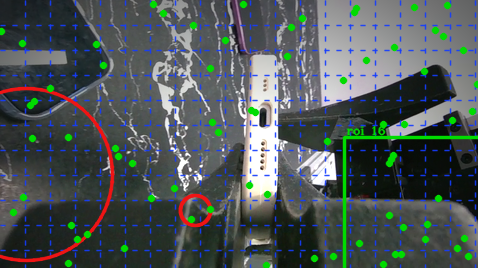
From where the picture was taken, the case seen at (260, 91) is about 108 mm away.
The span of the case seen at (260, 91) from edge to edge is 12 mm.
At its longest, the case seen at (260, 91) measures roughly 73 mm.
